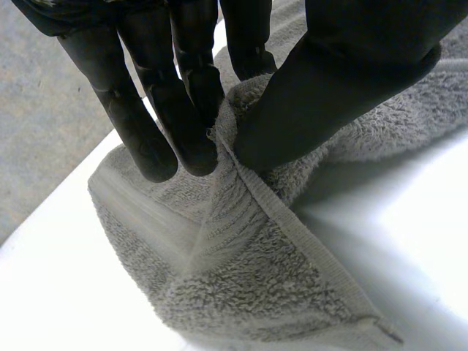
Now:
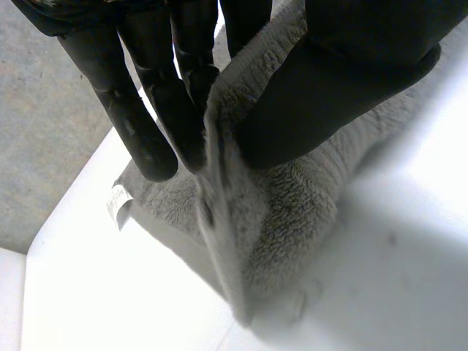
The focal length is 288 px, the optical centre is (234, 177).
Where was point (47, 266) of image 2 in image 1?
[12, 273]
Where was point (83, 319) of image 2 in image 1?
[36, 336]
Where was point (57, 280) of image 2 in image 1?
[19, 290]
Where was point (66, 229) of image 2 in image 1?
[39, 238]
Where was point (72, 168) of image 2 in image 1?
[55, 175]
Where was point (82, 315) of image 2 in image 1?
[36, 332]
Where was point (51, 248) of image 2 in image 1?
[20, 255]
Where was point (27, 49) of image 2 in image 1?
[30, 58]
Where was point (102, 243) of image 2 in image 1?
[70, 258]
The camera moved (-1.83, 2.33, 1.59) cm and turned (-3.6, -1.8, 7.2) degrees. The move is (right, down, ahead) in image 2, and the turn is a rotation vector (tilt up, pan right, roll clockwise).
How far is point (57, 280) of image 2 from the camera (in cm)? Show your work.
In image 1: (19, 290)
Lens distortion: small
Without the rotation = (19, 290) rotated by (3.6, 1.8, -7.2) degrees = (52, 292)
Shift in y = 292 - 280 = 12 px
Pixels from centre = 292 - 177 = 115 px
Depth = (focal length * move down - pixels from centre * move ahead) / shift = (288 * 2.33 - 115 * 1.59) / 12 = (671.04 - 182.85) / 12 = 488.19 / 12 = 40.7 cm
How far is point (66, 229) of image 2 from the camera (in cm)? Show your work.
In image 1: (39, 238)
Lens distortion: small
Without the rotation = (39, 238) rotated by (3.6, 1.8, -7.2) degrees = (62, 241)
Shift in y = 241 - 229 = 12 px
Pixels from centre = 241 - 177 = 64 px
Depth = (focal length * move down - pixels from centre * move ahead) / shift = (288 * 2.33 - 64 * 1.59) / 12 = (671.04 - 101.76) / 12 = 569.28 / 12 = 47.4 cm
